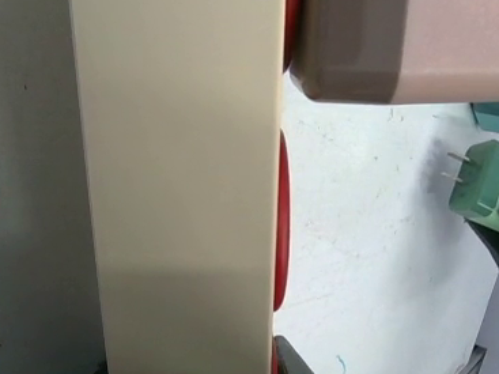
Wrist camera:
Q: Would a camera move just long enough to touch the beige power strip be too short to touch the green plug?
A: yes
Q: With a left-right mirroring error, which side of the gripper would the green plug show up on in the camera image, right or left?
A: left
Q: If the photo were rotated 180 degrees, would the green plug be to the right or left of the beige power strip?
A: left
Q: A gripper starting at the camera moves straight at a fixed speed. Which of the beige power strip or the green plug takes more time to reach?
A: the green plug
